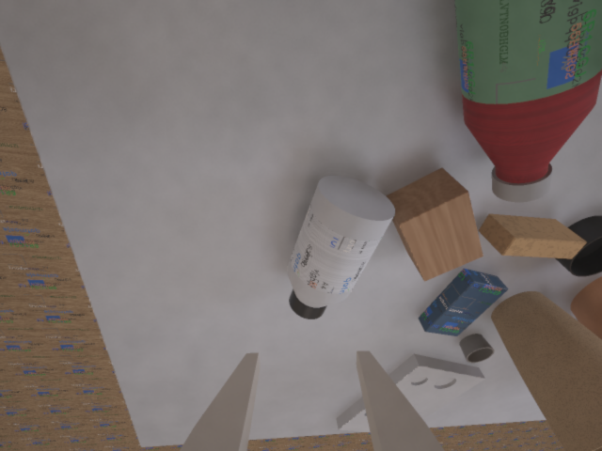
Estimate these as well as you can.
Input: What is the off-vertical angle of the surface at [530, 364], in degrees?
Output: Approximately 7°
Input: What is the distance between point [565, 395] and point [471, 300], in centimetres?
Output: Approximately 9.2 centimeters
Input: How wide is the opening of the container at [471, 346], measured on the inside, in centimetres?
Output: Approximately 2.8 centimeters
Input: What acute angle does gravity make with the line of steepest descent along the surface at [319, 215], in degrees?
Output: Approximately 25°
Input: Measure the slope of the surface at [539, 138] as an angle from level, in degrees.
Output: Approximately 31°
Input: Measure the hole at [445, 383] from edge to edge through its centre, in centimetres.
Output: Approximately 2.9 centimeters
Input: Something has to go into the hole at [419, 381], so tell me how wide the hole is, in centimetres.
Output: Approximately 2.1 centimeters
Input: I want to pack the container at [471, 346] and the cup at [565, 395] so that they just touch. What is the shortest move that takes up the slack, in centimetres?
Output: Approximately 1.7 centimeters
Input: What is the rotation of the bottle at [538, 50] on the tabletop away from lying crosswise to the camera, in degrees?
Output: Approximately 67°
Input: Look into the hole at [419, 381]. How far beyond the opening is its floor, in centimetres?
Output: Approximately 0.3 centimeters
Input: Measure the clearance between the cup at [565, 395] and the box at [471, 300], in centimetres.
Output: Approximately 3.3 centimeters
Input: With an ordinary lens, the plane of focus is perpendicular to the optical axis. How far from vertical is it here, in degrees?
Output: Approximately 53°
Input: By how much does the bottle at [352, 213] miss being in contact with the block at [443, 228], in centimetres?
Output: Approximately 0.6 centimeters
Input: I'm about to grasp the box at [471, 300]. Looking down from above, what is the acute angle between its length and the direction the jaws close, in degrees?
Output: Approximately 67°
